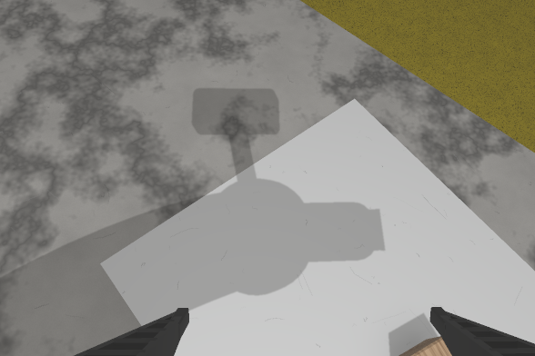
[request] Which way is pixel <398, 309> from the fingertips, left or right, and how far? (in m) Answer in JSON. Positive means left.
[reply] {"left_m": -0.079}
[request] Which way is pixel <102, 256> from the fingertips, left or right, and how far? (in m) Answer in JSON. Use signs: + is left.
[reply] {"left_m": 0.157}
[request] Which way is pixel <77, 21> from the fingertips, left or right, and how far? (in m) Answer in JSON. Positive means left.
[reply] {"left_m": 0.230}
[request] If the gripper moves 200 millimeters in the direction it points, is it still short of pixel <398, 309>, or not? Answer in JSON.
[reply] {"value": false}
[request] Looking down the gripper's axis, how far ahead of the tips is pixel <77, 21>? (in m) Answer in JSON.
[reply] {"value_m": 0.273}
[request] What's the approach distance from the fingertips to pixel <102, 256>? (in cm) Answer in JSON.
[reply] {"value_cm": 13.3}
